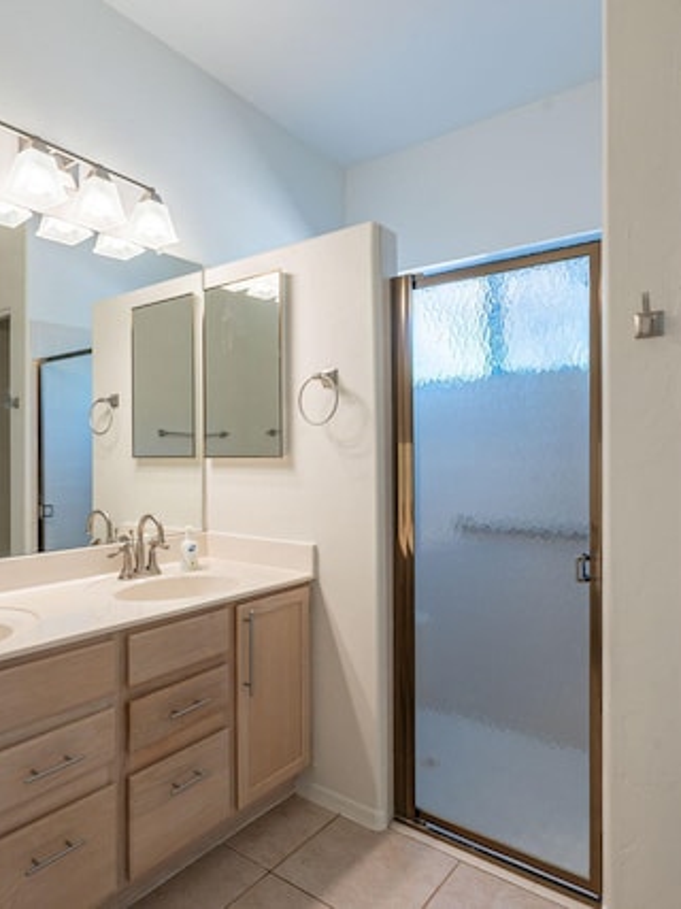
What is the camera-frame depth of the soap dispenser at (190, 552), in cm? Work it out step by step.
Edges: (189, 528), (190, 570)
Actual size across the view ≈ 16.7 cm
Size in the image = √((190 - 189)² + (570 - 528)²) = 42 px
Focal length ≈ 570 px
Distance = focal length × actual size / size in the image = 570 × 16.7 / 42 = 226.6 cm
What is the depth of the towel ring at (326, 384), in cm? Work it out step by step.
Edges: (319, 371), (319, 427)
Actual size across the view ≈ 20.6 cm
Size in the image = 427 - 371 = 56 px
Distance = focal length × actual size / size in the image = 570 × 20.6 / 56 = 209.7 cm
